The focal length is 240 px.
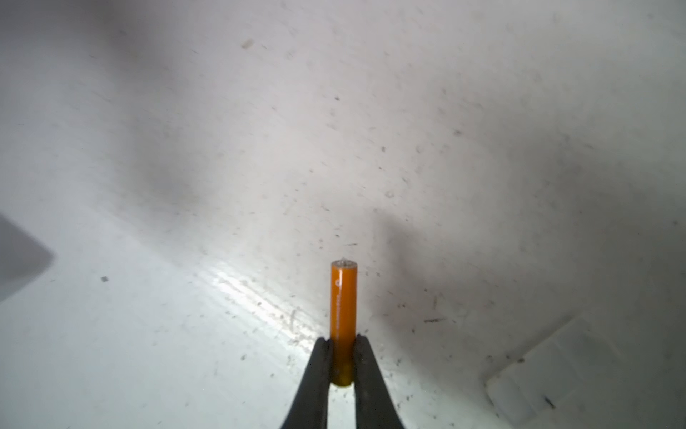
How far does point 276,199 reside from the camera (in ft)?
0.463

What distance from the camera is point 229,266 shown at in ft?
0.465

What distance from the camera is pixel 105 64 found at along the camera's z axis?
0.161 m

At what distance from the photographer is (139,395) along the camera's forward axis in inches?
5.63

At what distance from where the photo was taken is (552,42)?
0.431 ft

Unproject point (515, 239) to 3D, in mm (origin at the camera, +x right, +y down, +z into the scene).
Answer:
(91, 14, 126)

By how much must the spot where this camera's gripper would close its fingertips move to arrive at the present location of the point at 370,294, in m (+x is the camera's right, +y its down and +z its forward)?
(0.017, -0.007, 0.038)

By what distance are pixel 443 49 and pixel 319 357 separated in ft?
0.517

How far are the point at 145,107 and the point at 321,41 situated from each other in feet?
0.392

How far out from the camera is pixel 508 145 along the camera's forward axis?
5.12 inches

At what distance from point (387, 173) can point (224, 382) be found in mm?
146

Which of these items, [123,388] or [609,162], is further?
[123,388]

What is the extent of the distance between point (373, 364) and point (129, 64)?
0.219 m

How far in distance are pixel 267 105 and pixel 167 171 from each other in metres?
0.074

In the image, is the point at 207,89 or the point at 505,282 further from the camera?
the point at 207,89

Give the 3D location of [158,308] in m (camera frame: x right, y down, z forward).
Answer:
(-0.111, 0.055, 0.145)

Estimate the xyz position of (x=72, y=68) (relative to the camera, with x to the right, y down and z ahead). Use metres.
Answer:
(-0.184, -0.091, 0.164)

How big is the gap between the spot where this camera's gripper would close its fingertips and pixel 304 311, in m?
0.046

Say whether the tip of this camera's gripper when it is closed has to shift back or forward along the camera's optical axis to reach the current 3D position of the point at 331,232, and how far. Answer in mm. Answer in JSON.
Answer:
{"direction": "forward", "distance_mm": 42}

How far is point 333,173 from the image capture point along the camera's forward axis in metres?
0.139

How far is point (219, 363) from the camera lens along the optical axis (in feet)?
0.456

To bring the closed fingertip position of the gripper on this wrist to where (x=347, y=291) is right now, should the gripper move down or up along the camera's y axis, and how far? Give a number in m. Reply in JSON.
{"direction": "up", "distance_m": 0.023}

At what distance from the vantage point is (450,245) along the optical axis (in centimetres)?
13.0

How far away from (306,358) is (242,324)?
4.1cm
